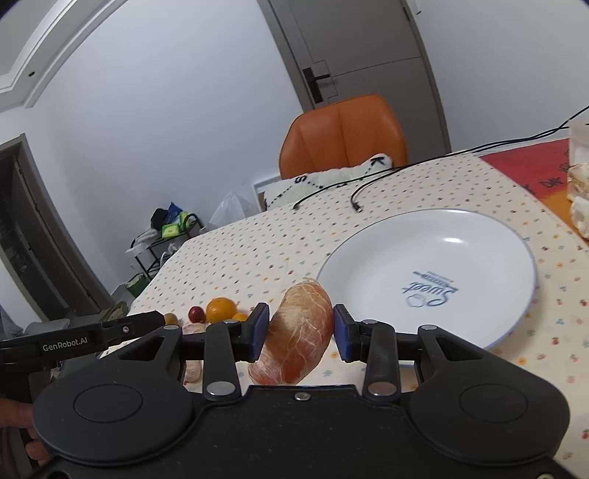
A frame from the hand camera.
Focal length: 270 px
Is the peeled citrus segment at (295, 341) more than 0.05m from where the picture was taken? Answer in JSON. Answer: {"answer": true}
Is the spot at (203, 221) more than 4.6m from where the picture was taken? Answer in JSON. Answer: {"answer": false}
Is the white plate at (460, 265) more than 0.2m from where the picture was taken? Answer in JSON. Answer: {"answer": true}
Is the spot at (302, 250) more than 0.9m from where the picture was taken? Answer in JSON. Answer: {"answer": false}
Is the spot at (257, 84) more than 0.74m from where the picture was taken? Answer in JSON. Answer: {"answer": true}
